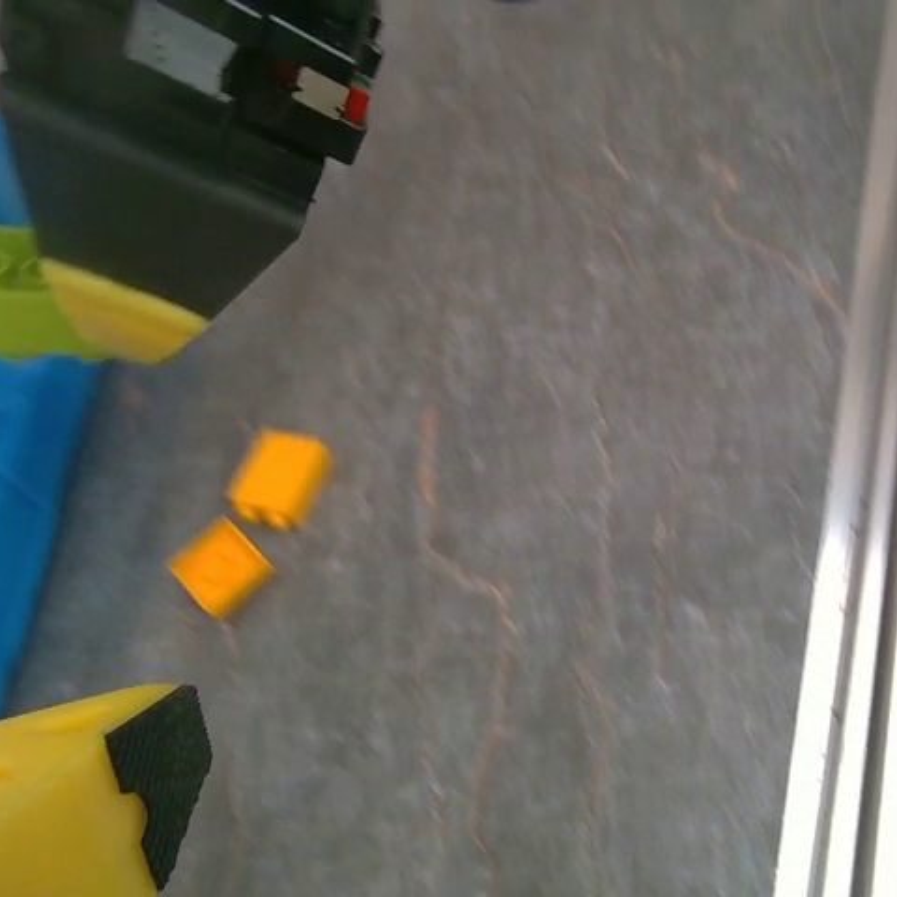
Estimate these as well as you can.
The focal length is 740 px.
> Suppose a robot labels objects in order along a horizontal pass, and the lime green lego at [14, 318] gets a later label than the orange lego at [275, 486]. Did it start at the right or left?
Right
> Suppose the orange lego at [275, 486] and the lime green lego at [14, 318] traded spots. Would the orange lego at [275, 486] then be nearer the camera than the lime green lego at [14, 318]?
Yes
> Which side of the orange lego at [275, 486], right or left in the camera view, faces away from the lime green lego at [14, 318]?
Right
